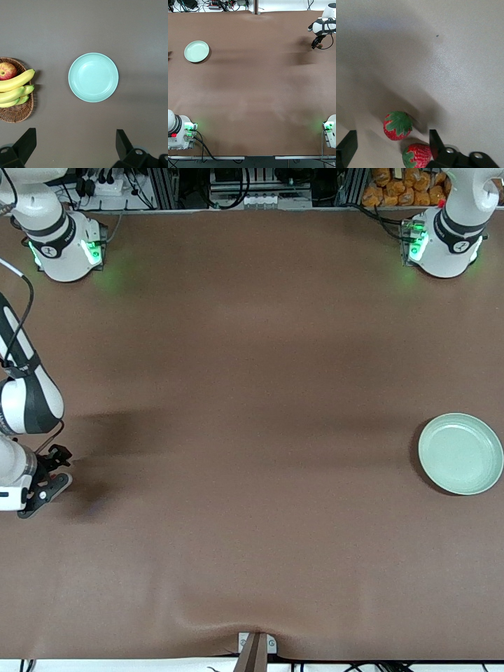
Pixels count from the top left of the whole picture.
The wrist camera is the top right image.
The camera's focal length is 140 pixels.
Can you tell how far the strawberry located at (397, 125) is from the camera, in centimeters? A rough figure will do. About 14 centimeters
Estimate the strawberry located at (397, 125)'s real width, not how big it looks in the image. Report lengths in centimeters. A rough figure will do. About 3 centimeters
